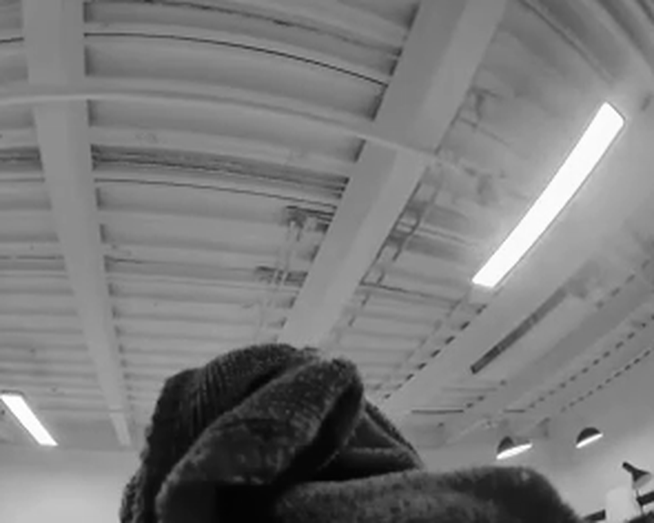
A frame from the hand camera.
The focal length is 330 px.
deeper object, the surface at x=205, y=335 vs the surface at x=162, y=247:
surface at x=205, y=335
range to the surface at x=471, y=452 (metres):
4.3
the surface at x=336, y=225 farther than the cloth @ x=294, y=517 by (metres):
2.1
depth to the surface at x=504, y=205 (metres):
2.4
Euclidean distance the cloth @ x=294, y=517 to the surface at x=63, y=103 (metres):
1.7
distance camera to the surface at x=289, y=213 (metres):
2.1
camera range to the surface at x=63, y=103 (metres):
1.1
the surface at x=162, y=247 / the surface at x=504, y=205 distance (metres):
2.3
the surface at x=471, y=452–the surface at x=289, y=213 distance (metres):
4.3
